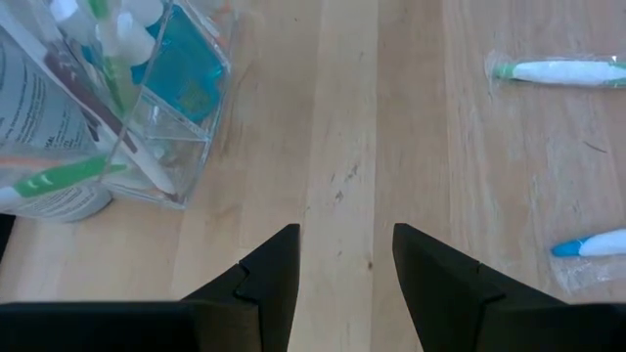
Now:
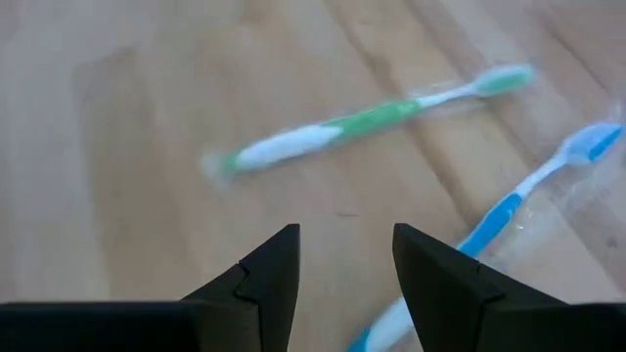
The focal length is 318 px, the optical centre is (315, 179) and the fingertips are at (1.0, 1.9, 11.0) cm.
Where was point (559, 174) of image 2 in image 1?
out of view
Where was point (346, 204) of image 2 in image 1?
[601, 139]
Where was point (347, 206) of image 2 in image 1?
[598, 141]
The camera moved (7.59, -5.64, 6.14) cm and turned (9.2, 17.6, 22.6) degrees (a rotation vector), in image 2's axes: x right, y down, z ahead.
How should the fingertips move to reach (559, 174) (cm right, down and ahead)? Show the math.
In image 1: out of view, so can't triangulate
Depth ~ 17.2 cm
Right of the camera ~ 13.4 cm
Down from the camera ~ -0.3 cm
Offset = (right, down, depth) - fingertips = (13.4, -0.3, 17.2) - (1.0, 1.9, 11.0) = (12.4, -2.2, 6.2) cm
Would closing now pinch that exact spot? no
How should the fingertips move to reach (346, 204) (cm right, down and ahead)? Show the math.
In image 1: (601, 139)
Lens distortion: small
With the camera's turn undone = (601, 139) rotated by (-9.2, -17.6, -22.6) degrees = (437, 123)
Shift in x = 437 - 346 = 91 px
Pixels from centre = 437 - 315 = 122 px
Depth = (focal length * move right - pixels from centre * move ahead) / shift = (318 * 7.59 - 122 * 6.14) / 91 = (2413.62 - 749.08) / 91 = 1664.54 / 91 = 18.3 cm
Right of the camera = (x - centre x) * depth / focal length = (346 - 315) * 18.3 / 318 = 1.8 cm
Down from the camera = (y - centre y) * depth / focal length = (204 - 179) * 18.3 / 318 = 1.4 cm
Offset = (right, down, depth) - fingertips = (1.8, 1.4, 18.3) - (1.0, 1.9, 11.0) = (0.8, -0.5, 7.3) cm
Would closing now pinch that exact spot? no
